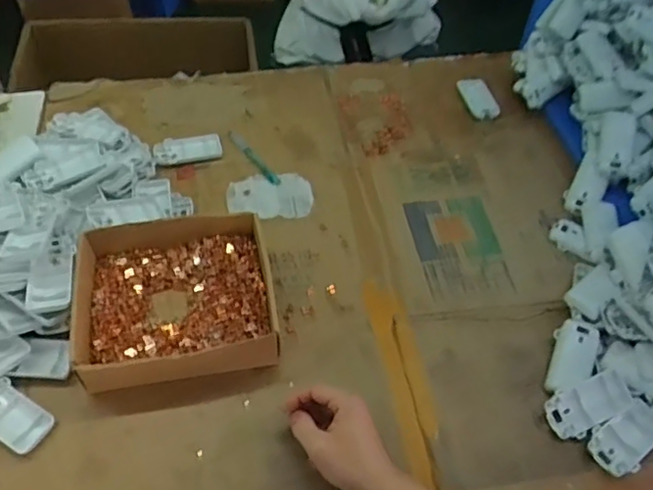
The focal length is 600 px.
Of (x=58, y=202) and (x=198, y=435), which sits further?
(x=58, y=202)

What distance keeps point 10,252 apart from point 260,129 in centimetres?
40.3

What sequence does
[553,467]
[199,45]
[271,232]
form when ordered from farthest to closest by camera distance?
[199,45] > [271,232] > [553,467]

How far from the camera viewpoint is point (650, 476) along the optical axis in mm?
643

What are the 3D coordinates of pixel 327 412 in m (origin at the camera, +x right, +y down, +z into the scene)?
(0.001, 0.166, 0.596)

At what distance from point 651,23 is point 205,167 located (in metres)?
0.60

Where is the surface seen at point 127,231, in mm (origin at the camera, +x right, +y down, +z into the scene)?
(-240, -16, 724)

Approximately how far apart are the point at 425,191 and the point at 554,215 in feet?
0.59

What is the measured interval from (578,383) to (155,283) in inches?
19.89

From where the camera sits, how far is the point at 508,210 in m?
0.86

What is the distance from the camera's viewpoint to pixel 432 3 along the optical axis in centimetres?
115.4

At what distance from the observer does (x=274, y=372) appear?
26.39 inches

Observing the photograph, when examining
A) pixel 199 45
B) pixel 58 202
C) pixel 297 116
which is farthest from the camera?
pixel 199 45

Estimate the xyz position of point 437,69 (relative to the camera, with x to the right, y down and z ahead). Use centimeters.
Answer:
(17.9, -28.4, 96.8)

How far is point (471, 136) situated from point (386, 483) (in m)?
0.55

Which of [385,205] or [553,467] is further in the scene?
[385,205]

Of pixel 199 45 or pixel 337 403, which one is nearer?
pixel 337 403

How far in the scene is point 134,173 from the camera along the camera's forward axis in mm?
810

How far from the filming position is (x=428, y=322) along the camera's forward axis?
72.0 cm

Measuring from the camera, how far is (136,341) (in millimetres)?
666

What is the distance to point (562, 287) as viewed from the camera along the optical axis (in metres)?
0.77

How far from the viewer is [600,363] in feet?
2.32

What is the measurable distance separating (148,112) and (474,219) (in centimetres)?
51.8
